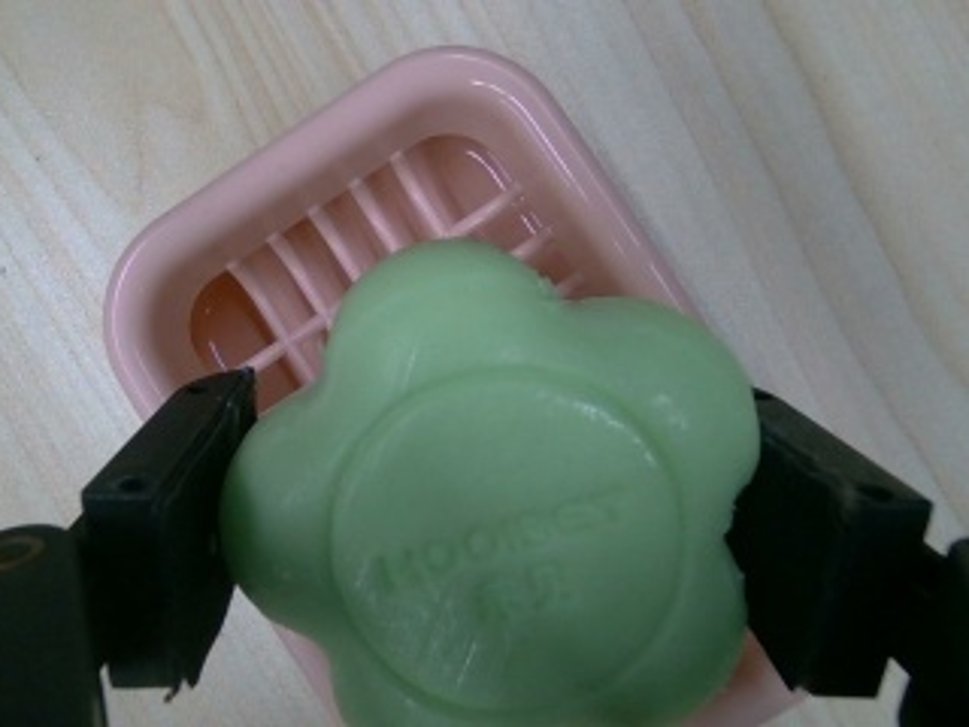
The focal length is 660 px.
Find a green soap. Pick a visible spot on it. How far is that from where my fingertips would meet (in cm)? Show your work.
Where the fingertips would meet: pixel (453, 401), depth ≈ 11.2 cm
Green soap: pixel (476, 507), depth ≈ 6.7 cm
Forward = object depth - fingertip depth = 6.7 - 11.2 = -4.5 cm
Right of the fingertips ≈ -0.1 cm
Down from the fingertips ≈ 0.8 cm
Straight-line distance = sqrt(forward^2 + right^2 + down^2) = sqrt((-4.5)^2 + (-0.1)^2 + 0.8^2) = 4.6 cm
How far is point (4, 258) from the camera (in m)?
0.144
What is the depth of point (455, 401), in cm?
6.6
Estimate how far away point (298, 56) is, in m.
0.140
